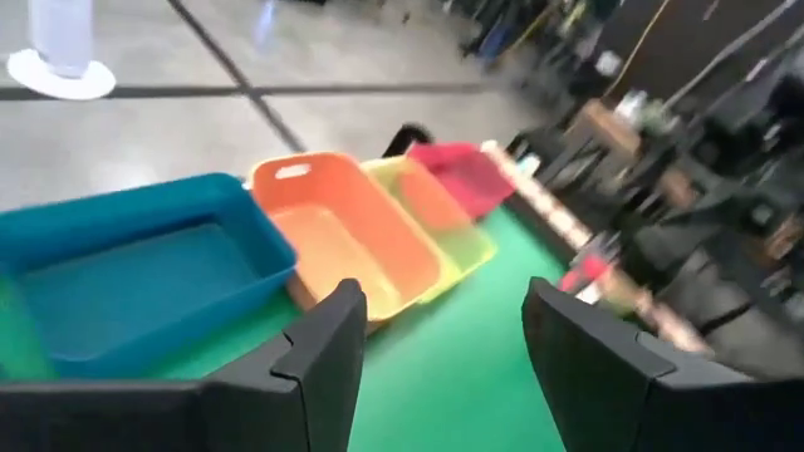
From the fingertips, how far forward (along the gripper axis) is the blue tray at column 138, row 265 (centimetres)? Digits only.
23.1

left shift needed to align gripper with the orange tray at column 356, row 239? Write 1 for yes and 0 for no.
1

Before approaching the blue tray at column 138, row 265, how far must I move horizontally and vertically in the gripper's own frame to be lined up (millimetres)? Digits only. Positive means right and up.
[-250, -98]

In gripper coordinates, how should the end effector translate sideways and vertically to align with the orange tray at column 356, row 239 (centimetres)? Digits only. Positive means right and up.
[-7.4, -13.0]

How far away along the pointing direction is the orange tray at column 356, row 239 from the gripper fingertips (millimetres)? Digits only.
380

